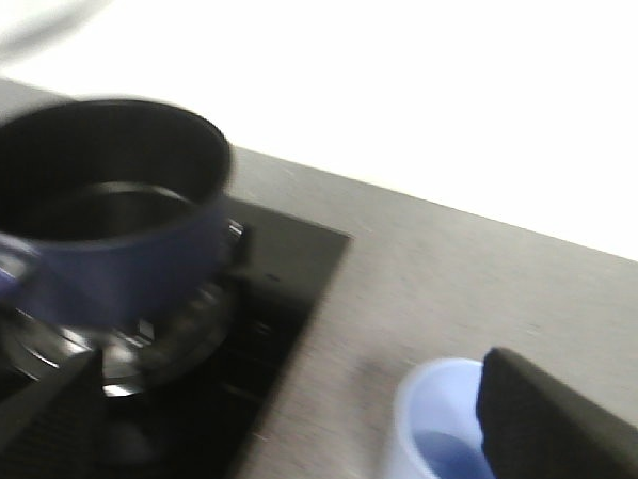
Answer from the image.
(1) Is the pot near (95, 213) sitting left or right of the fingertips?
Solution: left
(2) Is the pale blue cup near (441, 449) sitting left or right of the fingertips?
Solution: right
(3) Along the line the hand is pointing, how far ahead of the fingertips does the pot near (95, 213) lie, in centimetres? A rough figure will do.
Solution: 29
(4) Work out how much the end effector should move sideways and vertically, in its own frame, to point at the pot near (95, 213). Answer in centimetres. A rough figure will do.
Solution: left 15 / down 5
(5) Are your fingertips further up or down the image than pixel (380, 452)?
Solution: up
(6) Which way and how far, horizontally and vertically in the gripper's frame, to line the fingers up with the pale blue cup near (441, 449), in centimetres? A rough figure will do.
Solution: right 9 / down 16
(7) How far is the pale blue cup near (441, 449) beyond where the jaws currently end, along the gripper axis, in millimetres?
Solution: 159
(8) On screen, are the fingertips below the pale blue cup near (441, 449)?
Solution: no
